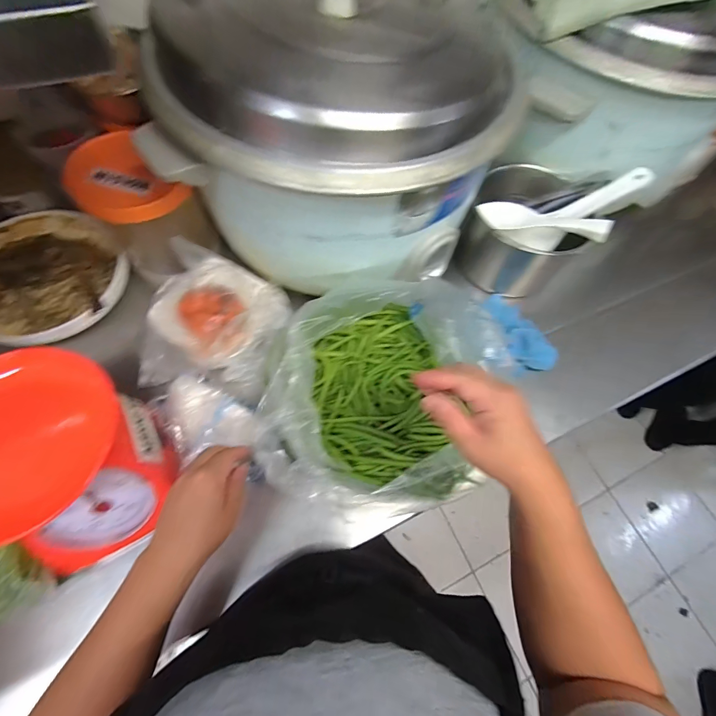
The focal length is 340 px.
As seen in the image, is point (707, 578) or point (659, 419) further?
point (659, 419)

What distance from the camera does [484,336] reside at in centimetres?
33.2

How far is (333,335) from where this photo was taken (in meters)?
0.45

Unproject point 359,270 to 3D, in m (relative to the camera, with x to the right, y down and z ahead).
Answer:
(0.002, -0.118, 0.460)

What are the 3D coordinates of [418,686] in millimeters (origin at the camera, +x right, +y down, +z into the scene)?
(32, 174, 181)

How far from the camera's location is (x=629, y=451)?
121.4cm

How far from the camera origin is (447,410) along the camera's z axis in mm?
261

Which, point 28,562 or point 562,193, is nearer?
point 28,562

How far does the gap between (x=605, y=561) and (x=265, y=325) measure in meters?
1.43

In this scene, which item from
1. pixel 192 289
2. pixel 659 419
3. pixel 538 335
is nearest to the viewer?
pixel 192 289

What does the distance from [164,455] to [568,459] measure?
143.2 centimetres

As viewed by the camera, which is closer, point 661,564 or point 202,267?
point 202,267

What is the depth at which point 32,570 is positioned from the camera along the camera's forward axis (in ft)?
1.14

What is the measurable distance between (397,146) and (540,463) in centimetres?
33.7

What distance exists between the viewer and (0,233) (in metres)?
0.51

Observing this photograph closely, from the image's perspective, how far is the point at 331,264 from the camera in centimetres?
44.4

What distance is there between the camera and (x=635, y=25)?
490mm

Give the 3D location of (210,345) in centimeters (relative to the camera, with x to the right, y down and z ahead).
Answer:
(-19.6, -1.6, 45.6)

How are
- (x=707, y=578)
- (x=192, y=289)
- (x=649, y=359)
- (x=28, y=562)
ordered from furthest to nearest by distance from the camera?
1. (x=707, y=578)
2. (x=649, y=359)
3. (x=192, y=289)
4. (x=28, y=562)

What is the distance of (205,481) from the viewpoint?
30.9 centimetres

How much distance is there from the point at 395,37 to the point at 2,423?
0.51 meters

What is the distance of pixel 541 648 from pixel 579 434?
1270 millimetres

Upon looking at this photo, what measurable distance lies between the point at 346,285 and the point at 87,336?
386 mm
